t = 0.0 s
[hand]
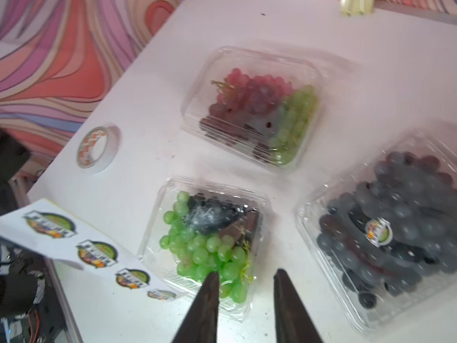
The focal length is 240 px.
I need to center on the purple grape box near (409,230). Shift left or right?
Right
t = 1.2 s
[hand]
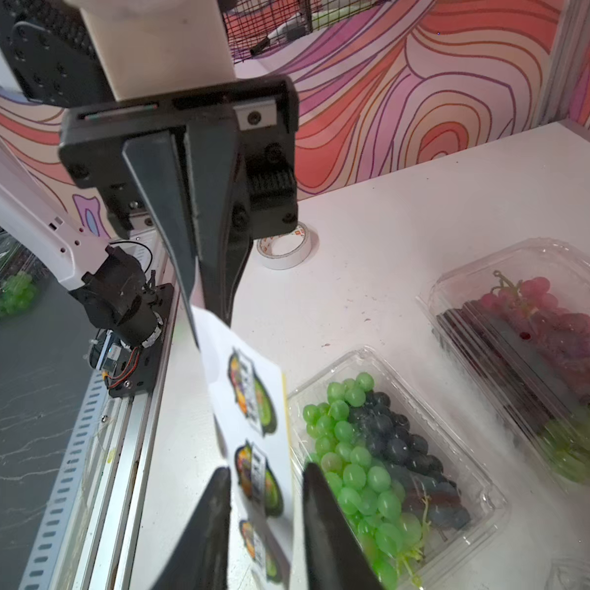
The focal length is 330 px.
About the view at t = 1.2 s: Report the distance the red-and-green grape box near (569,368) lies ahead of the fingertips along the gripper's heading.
17 centimeters
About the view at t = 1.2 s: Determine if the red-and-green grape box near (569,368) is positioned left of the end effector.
No
